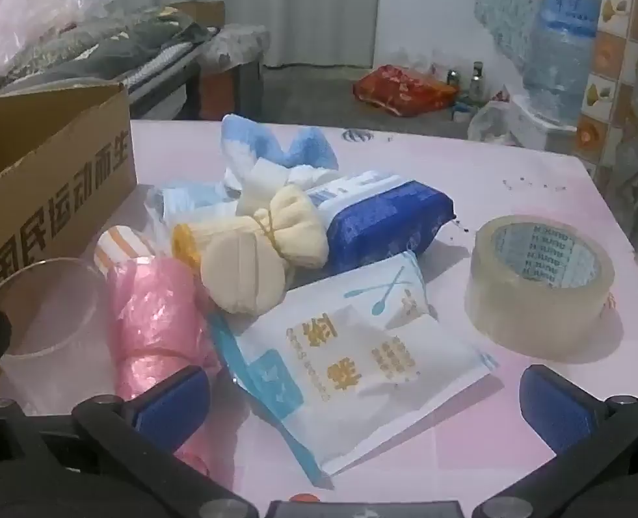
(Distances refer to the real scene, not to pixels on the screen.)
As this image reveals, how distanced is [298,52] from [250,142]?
2651 mm

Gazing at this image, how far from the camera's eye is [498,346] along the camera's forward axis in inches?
11.72

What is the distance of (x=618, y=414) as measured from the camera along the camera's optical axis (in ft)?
0.231

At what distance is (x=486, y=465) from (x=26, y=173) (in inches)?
13.19

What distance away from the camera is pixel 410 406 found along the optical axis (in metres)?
0.252

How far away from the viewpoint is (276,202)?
318 millimetres

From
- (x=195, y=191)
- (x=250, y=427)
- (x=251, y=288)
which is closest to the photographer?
(x=250, y=427)

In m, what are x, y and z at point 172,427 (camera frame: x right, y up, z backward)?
(-0.034, -0.038, -0.103)

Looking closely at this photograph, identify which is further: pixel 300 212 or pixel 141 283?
pixel 300 212

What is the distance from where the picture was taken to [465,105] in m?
2.110

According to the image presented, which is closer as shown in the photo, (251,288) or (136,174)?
(251,288)

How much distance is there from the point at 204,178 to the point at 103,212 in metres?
0.119

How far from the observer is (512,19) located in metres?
1.781

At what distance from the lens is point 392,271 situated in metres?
0.291

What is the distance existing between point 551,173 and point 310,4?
2510mm

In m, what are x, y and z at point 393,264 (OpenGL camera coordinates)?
(0.046, -0.004, -0.300)

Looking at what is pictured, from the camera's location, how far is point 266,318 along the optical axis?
27.8 centimetres

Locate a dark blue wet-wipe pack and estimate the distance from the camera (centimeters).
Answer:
(390, 218), 32.6 centimeters

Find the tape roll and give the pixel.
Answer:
[538, 277]

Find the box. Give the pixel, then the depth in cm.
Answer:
(12, 198), 27.4 cm
